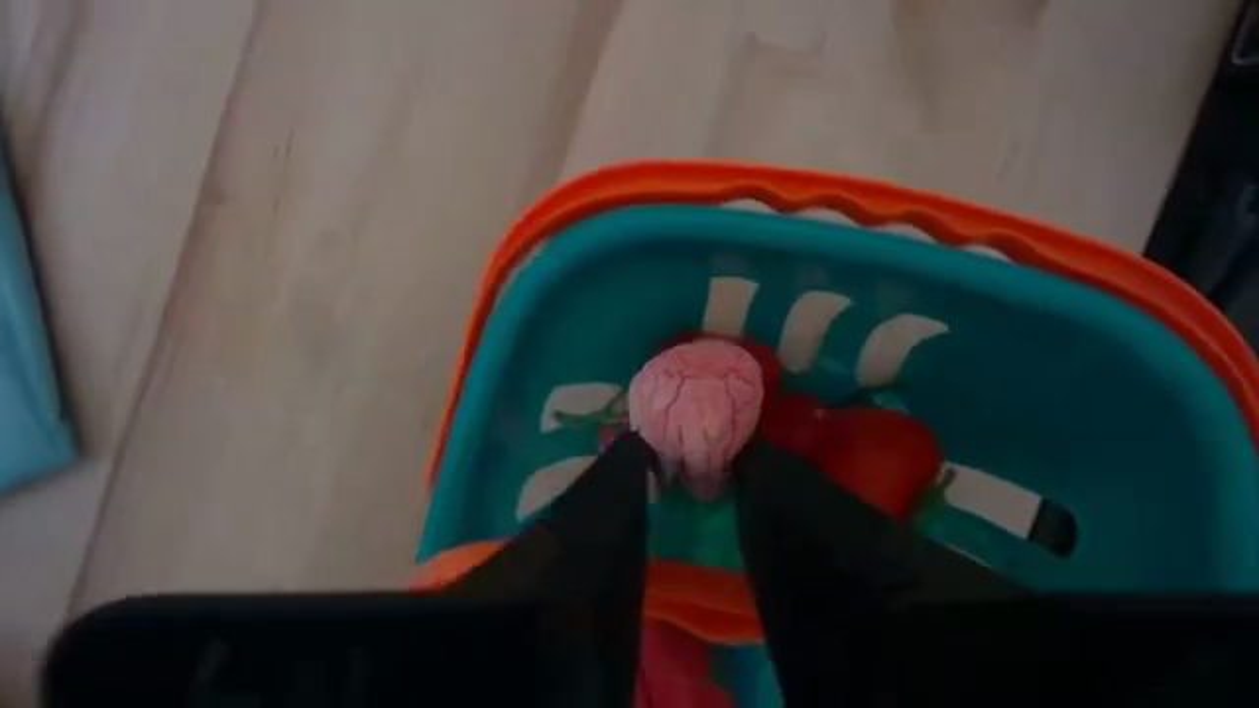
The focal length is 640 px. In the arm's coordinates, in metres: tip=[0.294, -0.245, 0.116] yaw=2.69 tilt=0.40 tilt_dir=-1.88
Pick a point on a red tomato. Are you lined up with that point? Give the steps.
Red tomato: pixel (880, 455)
Spot straight below the gripper: (692, 471)
Offset right in the picture: about 0.059 m
Offset up in the picture: about -0.006 m, after correcting for the viewing angle (in raw pixels, the point is above the landing spot)
Picture right, in the arm's axes = (cos(yaw), sin(yaw)) = (cos(2.69), sin(2.69)) = (-0.900, 0.436)
Picture up, in the arm's axes = (-sin(yaw), cos(yaw)) = (-0.436, -0.900)
Move = offset right * picture right + offset up * picture up = 0.059 * (-0.900, 0.436) + (-0.006) * (-0.436, -0.900) = (-0.050, 0.031) m
Target = tip + move = (0.294, -0.245) + (-0.050, 0.031) = (0.244, -0.214) m
Length of the move = sqrt((-0.050)^2 + 0.031^2) = 0.059 m
Lined up (within 0.02 m)? 0.059 >= 0.02, so no
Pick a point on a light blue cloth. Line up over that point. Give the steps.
Light blue cloth: pixel (36, 439)
Spot straight below the gripper: (692, 471)
Offset right in the picture: about -0.255 m
Offset up in the picture: about -0.005 m, after correcting for the viewing angle (in raw pixels, the point is above the landing spot)
Picture right, in the arm's axes = (cos(yaw), sin(yaw)) = (cos(2.69), sin(2.69)) = (-0.900, 0.436)
Picture up, in the arm's axes = (-sin(yaw), cos(yaw)) = (-0.436, -0.900)
Move = offset right * picture right + offset up * picture up = -0.255 * (-0.900, 0.436) + (-0.005) * (-0.436, -0.900) = (0.232, -0.107) m
Target = tip + move = (0.294, -0.245) + (0.232, -0.107) = (0.526, -0.352) m
Length of the move = sqrt(0.232^2 + (-0.107)^2) = 0.255 m
Lined up to begin with (within 0.02 m)? 0.255 >= 0.02, so no
